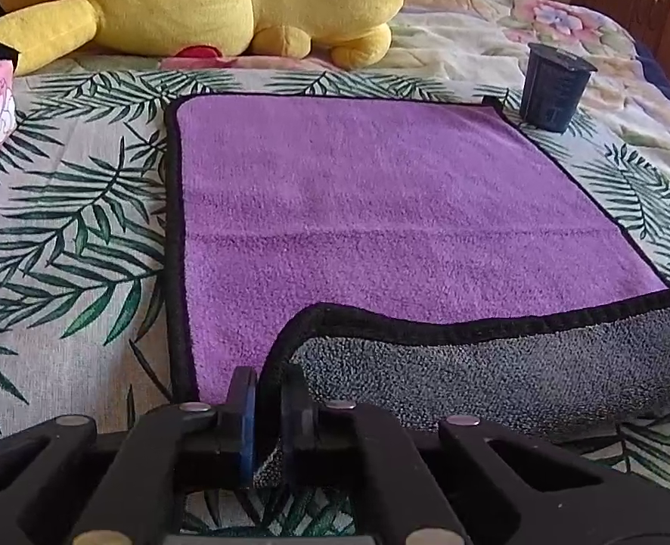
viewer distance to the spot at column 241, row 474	9.5 cm
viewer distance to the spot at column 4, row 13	56.7 cm
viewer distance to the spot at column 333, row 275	25.4 cm
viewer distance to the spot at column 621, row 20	146.3 cm
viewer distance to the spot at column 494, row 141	41.5 cm
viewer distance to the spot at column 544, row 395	18.4 cm
